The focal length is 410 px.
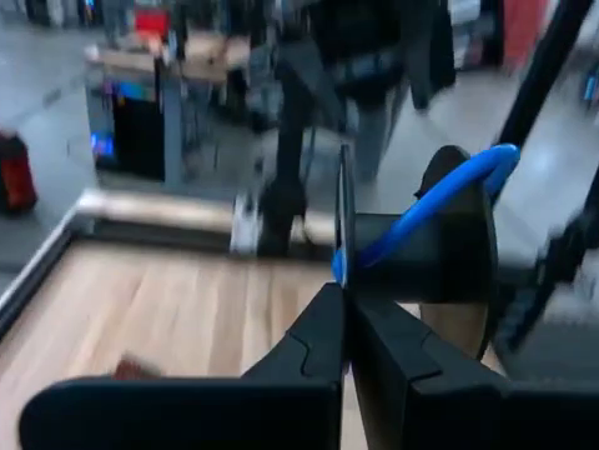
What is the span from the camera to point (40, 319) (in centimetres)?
58.1

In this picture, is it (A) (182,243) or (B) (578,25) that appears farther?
(A) (182,243)

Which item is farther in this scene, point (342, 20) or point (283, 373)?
point (342, 20)

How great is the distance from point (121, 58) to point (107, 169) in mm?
779

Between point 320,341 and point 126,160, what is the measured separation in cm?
262.3

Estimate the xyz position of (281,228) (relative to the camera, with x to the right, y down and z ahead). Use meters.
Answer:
(-0.034, 0.006, 0.771)

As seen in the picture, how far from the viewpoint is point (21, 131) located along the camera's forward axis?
278.2cm

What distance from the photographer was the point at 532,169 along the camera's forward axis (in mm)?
3783

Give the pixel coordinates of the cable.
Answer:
[432,199]

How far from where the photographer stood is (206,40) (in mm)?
2306

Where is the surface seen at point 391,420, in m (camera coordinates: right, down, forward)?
(0.015, 0.033, 0.067)

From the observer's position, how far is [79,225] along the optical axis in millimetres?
746

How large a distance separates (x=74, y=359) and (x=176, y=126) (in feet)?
6.07

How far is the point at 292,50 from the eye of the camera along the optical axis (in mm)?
260

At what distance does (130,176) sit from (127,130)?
0.29 meters

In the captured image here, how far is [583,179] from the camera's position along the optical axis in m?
3.77

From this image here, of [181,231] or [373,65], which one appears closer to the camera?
[373,65]

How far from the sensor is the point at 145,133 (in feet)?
7.65
